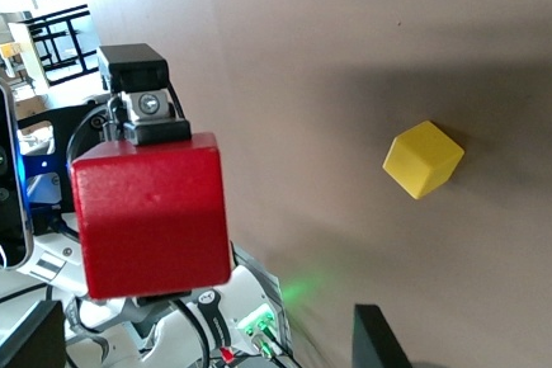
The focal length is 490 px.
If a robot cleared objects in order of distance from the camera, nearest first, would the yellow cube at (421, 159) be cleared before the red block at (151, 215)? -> no
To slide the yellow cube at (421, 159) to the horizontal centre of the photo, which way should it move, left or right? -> left
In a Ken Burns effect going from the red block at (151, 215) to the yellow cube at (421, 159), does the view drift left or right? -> right
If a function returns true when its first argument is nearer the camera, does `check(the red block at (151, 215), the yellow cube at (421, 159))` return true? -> yes
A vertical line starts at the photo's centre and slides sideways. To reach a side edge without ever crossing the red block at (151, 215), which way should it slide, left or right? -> right
